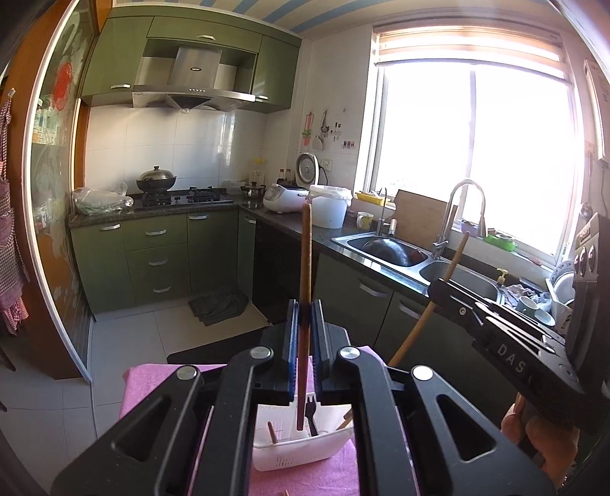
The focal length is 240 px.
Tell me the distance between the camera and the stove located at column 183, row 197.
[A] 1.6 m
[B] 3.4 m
A
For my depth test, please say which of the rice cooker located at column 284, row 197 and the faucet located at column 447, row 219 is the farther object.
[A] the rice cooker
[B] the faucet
A
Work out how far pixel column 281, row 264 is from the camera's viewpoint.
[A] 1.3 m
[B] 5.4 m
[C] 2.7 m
A
